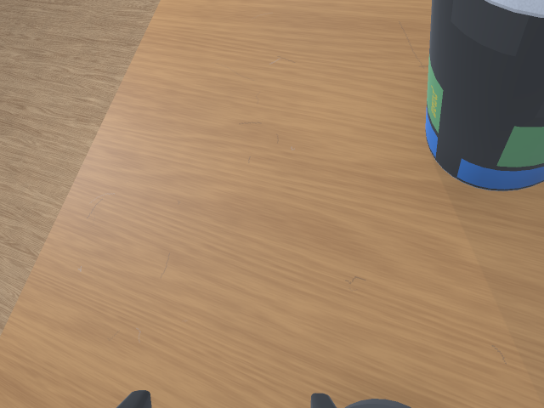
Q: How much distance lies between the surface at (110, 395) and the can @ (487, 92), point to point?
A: About 22.5 cm
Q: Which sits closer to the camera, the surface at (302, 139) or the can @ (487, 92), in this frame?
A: The can @ (487, 92)
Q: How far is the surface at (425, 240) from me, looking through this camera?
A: About 20.2 cm
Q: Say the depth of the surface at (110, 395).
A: About 22.6 cm
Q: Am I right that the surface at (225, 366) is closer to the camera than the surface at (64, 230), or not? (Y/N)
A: Y
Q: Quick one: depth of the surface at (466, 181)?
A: About 19.8 cm
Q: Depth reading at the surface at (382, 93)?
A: About 23.3 cm
